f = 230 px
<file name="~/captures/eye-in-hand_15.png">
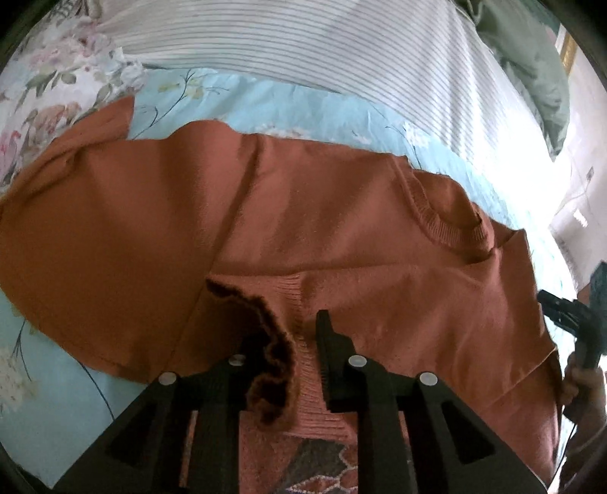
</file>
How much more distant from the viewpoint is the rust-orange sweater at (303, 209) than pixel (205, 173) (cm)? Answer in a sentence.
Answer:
That's about 2.4 centimetres.
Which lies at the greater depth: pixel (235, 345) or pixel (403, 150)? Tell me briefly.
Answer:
Pixel (403, 150).
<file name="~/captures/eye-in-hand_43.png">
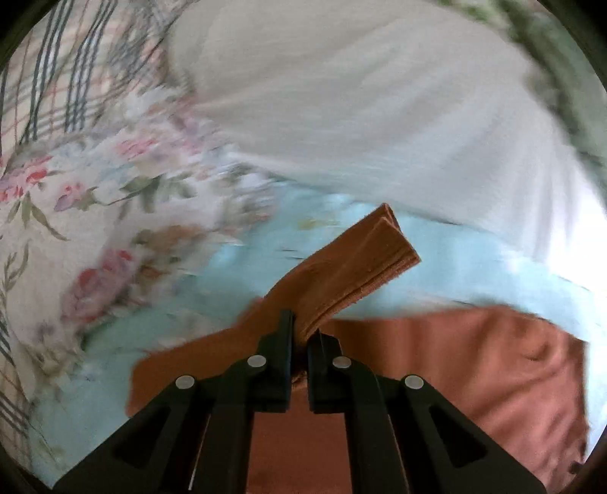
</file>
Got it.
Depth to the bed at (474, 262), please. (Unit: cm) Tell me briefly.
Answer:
Roughly 27.7 centimetres.
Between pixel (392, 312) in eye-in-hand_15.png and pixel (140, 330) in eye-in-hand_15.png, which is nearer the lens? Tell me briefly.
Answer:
Closer: pixel (140, 330) in eye-in-hand_15.png
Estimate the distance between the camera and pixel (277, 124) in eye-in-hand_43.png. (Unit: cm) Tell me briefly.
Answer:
Somewhere near 29.7 centimetres.
